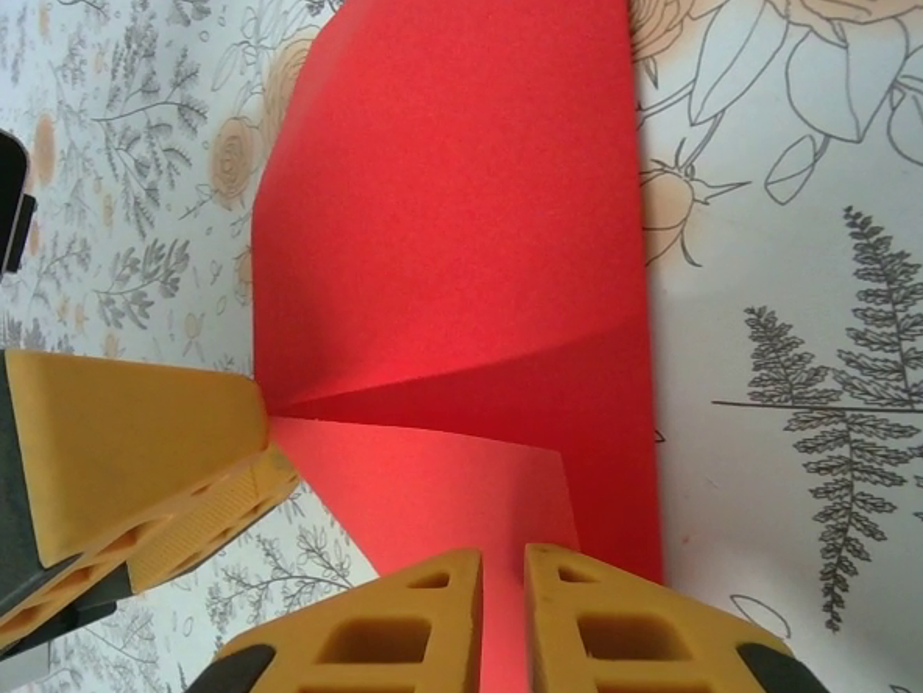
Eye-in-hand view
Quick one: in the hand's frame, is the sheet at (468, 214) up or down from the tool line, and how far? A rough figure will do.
0.04 meters up
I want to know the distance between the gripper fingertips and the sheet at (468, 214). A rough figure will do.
About 0.07 meters
